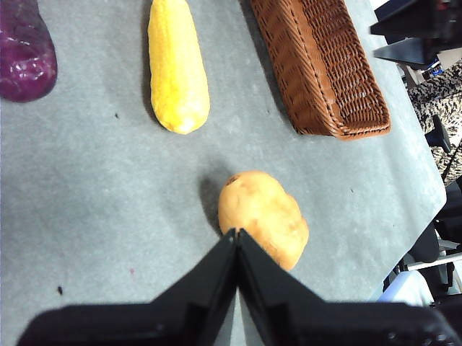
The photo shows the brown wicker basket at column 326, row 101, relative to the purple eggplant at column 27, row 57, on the right.
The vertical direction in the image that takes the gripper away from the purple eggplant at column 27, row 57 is down.
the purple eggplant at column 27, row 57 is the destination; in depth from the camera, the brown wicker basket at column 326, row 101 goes closer
